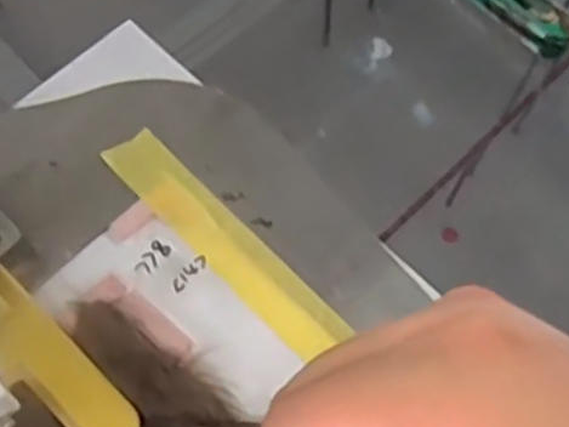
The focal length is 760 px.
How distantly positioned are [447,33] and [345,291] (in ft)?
0.482

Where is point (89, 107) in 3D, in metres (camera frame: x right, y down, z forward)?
(-0.092, -0.050, 0.368)

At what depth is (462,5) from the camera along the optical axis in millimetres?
388

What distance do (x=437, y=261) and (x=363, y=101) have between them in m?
0.087

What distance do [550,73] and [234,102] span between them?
158mm

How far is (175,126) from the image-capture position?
14.30 inches

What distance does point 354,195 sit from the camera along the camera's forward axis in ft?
1.146

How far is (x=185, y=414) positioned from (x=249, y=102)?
0.148 meters

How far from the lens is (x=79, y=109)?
1.206 feet

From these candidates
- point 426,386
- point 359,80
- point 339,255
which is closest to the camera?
point 426,386

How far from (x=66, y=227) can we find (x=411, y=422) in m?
0.232

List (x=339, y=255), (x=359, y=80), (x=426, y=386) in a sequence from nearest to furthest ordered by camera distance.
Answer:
(x=426, y=386)
(x=339, y=255)
(x=359, y=80)

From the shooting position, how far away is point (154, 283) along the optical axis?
0.335m

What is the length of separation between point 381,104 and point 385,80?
0.044 ft

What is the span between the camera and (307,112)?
365 mm

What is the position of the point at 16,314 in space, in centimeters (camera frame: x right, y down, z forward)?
(-10.9, 4.1, 32.2)

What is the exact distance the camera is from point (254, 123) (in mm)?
363

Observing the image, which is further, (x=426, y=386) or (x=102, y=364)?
(x=102, y=364)

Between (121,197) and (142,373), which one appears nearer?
(142,373)

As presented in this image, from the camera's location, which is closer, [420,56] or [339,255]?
[339,255]

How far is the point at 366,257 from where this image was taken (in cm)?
33.7

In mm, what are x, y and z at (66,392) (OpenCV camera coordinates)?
(-85, 70, 310)

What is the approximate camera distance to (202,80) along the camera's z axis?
375 millimetres
